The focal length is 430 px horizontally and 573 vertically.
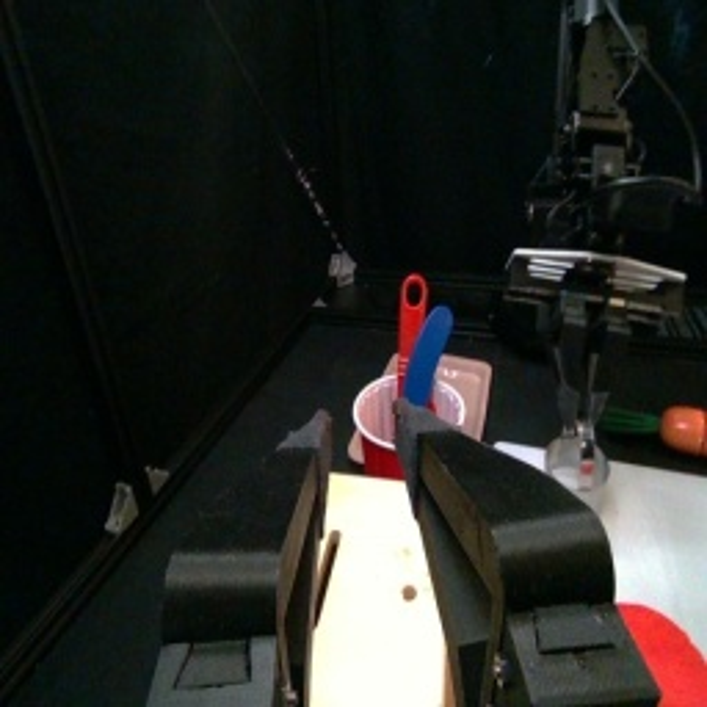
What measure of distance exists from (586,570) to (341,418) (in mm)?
609

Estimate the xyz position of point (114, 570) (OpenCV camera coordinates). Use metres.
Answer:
(-0.283, 0.192, 0.505)

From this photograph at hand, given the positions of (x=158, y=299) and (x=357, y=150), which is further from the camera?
(x=357, y=150)

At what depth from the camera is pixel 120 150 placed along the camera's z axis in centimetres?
52.0

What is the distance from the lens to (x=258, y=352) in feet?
2.701

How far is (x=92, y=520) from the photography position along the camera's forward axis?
511 mm

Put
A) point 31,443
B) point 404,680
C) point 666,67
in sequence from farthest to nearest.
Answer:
point 666,67 > point 31,443 > point 404,680

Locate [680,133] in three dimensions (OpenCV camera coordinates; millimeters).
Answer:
(642, -324, 837)

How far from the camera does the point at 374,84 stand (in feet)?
3.204

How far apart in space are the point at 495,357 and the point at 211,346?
50.4 cm

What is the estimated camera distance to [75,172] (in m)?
0.471

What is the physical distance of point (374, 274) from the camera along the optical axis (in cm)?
108.7

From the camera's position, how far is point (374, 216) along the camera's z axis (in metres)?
1.082

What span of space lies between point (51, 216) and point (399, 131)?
0.749 meters

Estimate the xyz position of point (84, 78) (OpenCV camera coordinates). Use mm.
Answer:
(-299, -229, 473)

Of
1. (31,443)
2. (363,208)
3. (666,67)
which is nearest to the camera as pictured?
(31,443)

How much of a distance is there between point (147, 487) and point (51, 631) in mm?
157

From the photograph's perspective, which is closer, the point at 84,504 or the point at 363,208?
the point at 84,504

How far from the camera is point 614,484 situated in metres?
0.541

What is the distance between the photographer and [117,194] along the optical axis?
1.709ft

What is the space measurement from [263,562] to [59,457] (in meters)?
0.517

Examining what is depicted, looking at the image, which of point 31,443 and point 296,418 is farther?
point 296,418

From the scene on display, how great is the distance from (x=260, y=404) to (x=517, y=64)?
2.374 ft
